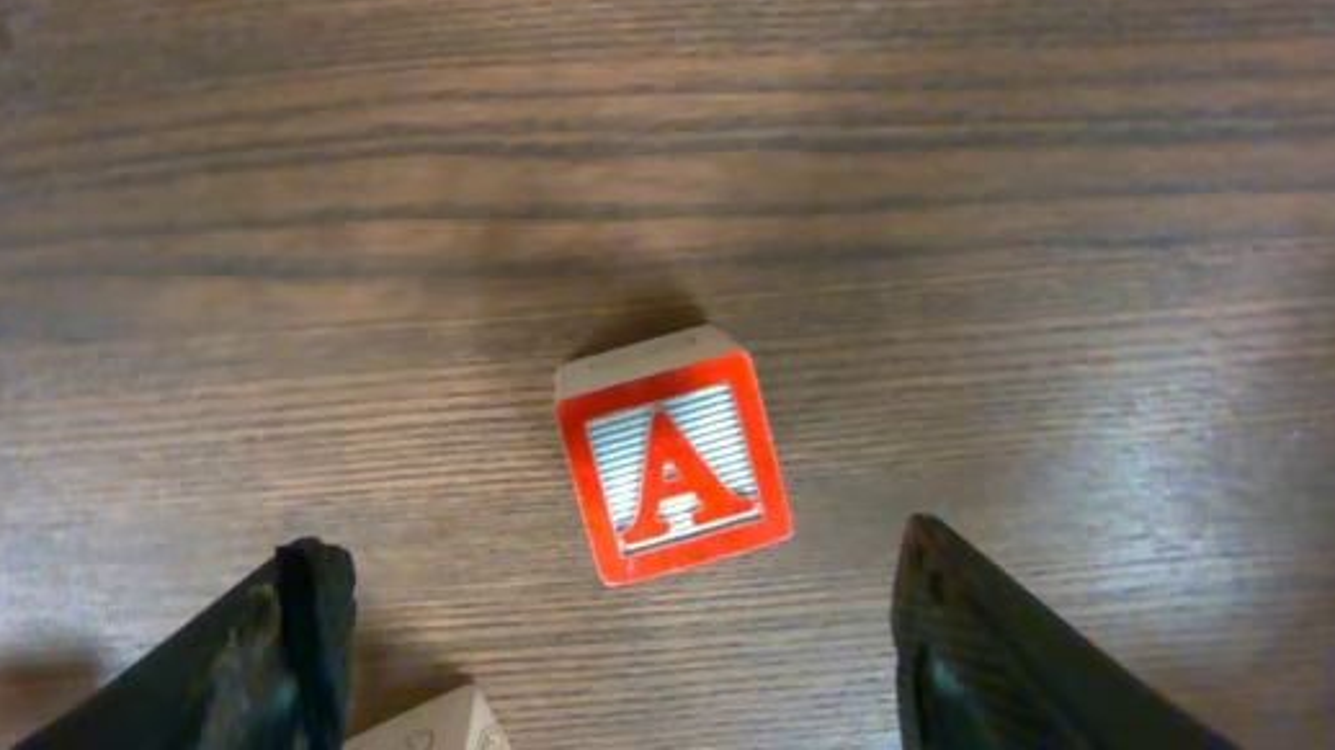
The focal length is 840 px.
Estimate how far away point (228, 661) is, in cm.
6.4
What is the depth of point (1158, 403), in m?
0.158
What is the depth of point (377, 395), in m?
0.154
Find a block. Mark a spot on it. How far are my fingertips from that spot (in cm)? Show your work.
Where the fingertips would meet: pixel (586, 583), depth ≈ 9.5 cm
Block: pixel (663, 426), depth ≈ 12.4 cm
Ahead = object depth - fingertip depth = 12.4 - 9.5 = 2.9 cm
Right of the fingertips ≈ 1.1 cm
Down from the fingertips ≈ -1.3 cm
Distance = √(ahead² + right² + down²) = √(2.9² + 1.1² + (-1.3)²) = 3.4 cm
